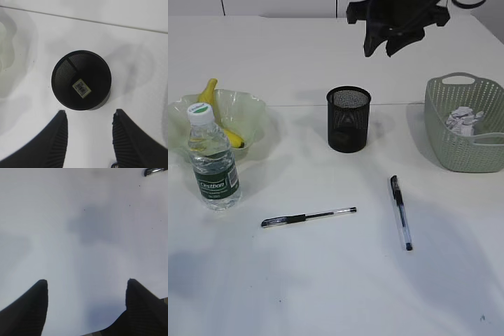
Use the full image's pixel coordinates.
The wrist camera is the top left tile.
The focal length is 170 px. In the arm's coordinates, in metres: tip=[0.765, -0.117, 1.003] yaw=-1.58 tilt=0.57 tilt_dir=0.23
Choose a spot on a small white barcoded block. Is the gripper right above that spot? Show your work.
Small white barcoded block: pixel (82, 88)
Going straight down, the gripper lands at: (103, 105)
Gap right in the image ≈ -0.038 m
Gap up in the image ≈ 0.031 m
Image right, in the arm's axes = (cos(yaw), sin(yaw)) = (cos(-1.58), sin(-1.58)) = (-0.009, -1.000)
Image up, in the arm's axes = (-sin(yaw), cos(yaw)) = (1.000, -0.009)
Move = gap right × image right + gap up × image up = -0.038 × (-0.009, -1.000) + 0.031 × (1.000, -0.009) = (0.031, 0.038) m
New position = tip + move = (0.765, -0.117) + (0.031, 0.038) = (0.796, -0.079) m
Length of the move = √(0.031² + 0.038²) = 0.049 m
Lined up (within 0.02 m)? 0.049 ≥ 0.02, so no
